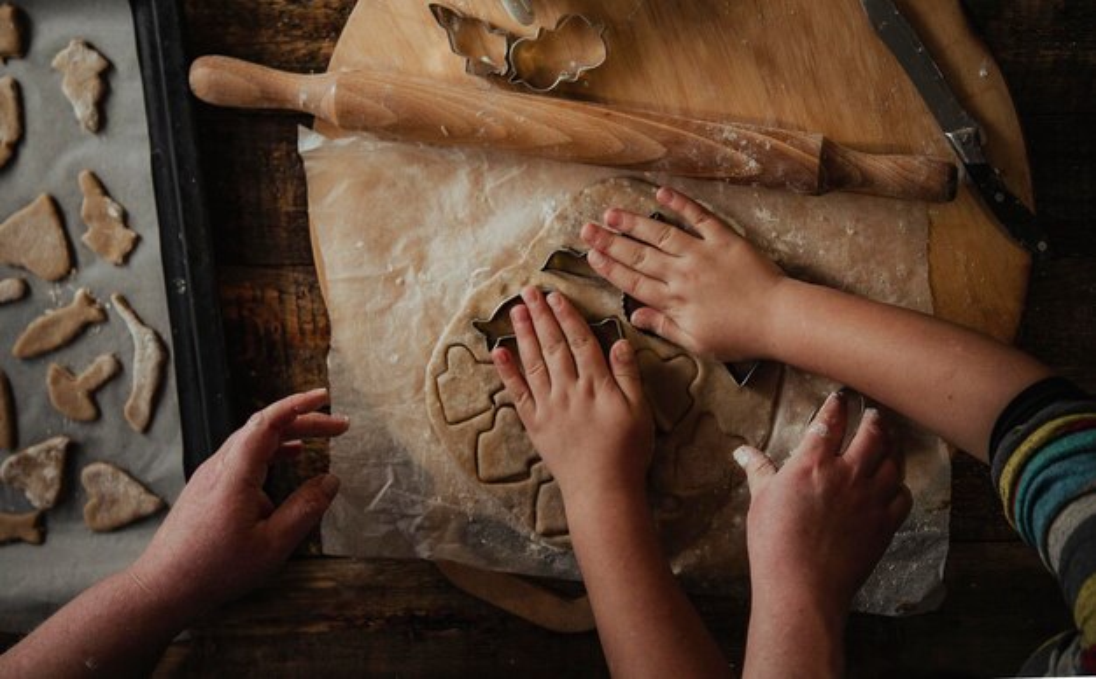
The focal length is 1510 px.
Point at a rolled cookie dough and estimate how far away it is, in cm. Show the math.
Location: (664, 371)
Edges: (454, 319), (741, 476)
Size in the image = √((741 - 454)² + (476 - 319)²) = 327 px
Actual size ≈ 19.2 cm
Depth = focal length × actual size / size in the image = 1510 × 19.2 / 327 = 88.7 cm
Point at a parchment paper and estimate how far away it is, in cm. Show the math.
Location: (484, 230)
Edges: (331, 308), (941, 445)
Size in the image = √((941 - 331)² + (445 - 308)²) = 625 px
Actual size ≈ 36.3 cm
Depth = focal length × actual size / size in the image = 1510 × 36.3 / 625 = 87.7 cm
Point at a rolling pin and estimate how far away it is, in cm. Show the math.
Location: (575, 130)
Edges: (191, 77), (953, 182)
Size in the image = √((953 - 191)² + (182 - 77)²) = 769 px
Actual size ≈ 43.2 cm
Depth = focal length × actual size / size in the image = 1510 × 43.2 / 769 = 84.8 cm
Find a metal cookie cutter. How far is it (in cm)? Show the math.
Location: (559, 53)
Edges: (510, 76), (604, 34)
Size in the image = √((604 - 510)² + (76 - 34)²) = 103 px
Actual size ≈ 5.9 cm
Depth = focal length × actual size / size in the image = 1510 × 5.9 / 103 = 86.5 cm
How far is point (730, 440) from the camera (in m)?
0.882
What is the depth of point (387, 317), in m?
0.875
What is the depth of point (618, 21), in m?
0.859
